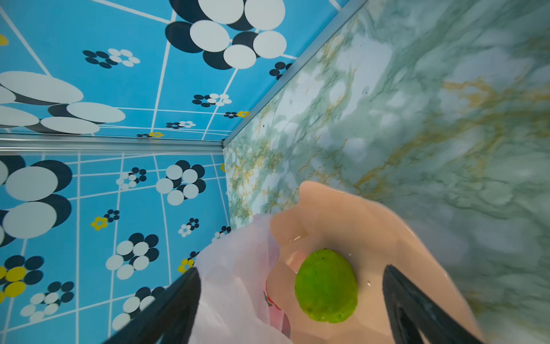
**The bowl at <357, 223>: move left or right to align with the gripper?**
Left

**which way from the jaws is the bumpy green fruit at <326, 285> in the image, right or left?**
Right

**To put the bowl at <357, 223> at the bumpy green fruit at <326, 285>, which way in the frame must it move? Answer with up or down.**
Down

